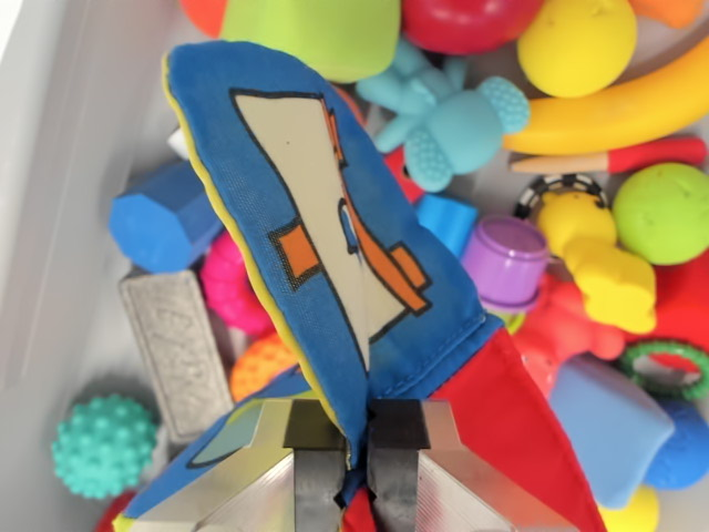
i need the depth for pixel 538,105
I'd estimate 33.3 cm.
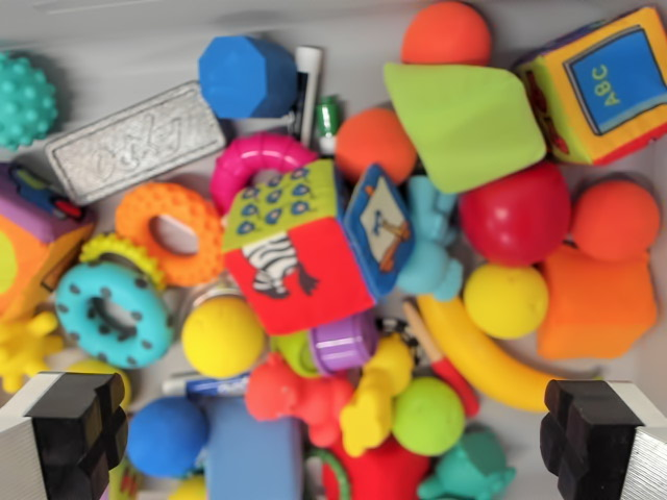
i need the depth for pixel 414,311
I'd estimate 44.4 cm.
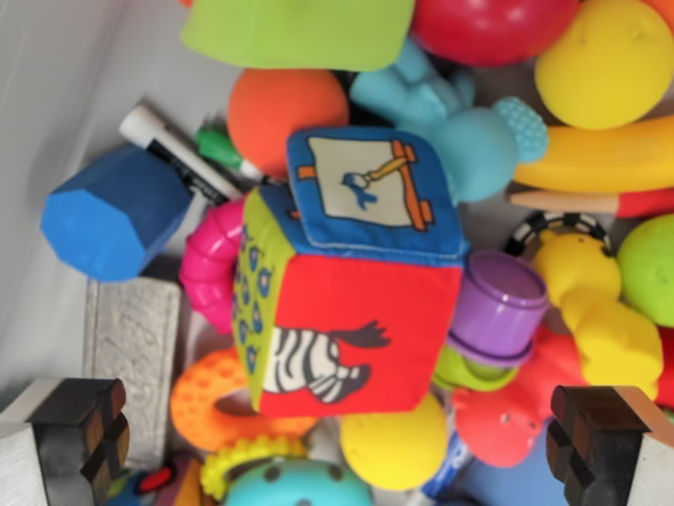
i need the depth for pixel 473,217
I'd estimate 31.5 cm.
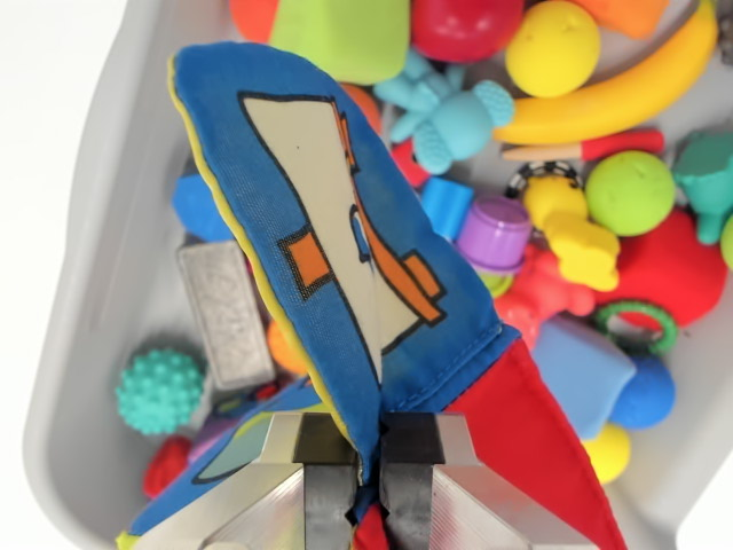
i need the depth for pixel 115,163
I'd estimate 35.2 cm.
